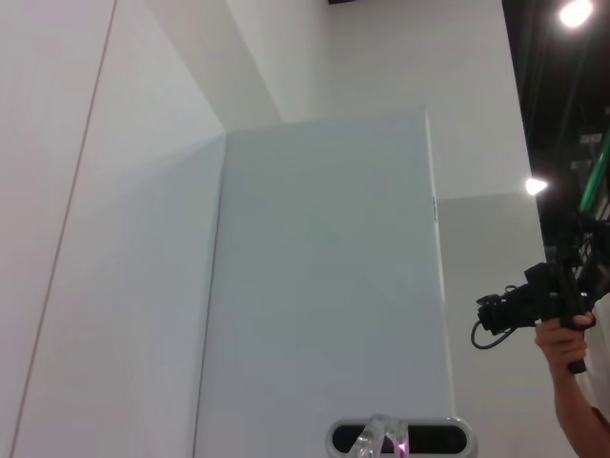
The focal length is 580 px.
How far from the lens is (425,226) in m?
0.93

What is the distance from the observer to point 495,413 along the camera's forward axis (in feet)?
5.37

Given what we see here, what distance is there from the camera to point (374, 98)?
7.494ft

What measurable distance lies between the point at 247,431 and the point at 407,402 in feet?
0.79

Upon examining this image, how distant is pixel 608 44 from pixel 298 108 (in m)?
2.53

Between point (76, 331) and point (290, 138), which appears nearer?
point (76, 331)

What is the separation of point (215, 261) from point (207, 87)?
1.079ft

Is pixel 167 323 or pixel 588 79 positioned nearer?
pixel 167 323

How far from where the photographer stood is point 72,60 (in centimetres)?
68.4

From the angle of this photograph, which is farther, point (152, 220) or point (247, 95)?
point (247, 95)

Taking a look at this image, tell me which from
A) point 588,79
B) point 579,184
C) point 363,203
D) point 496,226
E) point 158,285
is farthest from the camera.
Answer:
point 579,184

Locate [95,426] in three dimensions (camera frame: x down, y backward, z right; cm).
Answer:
(22.4, -67.5, -23.4)

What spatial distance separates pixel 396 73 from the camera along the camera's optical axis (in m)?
2.32

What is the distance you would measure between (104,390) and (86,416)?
0.04 m

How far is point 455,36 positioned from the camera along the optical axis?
233.3 centimetres

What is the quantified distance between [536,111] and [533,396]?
2.95m

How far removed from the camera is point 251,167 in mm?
1078

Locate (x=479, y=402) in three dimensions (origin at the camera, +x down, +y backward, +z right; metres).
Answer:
(0.485, -1.664, 0.514)

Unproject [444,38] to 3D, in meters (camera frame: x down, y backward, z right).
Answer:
(-0.773, -2.341, 0.583)

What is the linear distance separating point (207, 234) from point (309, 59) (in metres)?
1.22

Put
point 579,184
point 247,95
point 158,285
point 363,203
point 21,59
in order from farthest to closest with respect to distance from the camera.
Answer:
point 579,184 → point 247,95 → point 363,203 → point 158,285 → point 21,59

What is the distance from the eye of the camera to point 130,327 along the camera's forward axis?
757mm

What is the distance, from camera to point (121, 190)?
0.76 metres
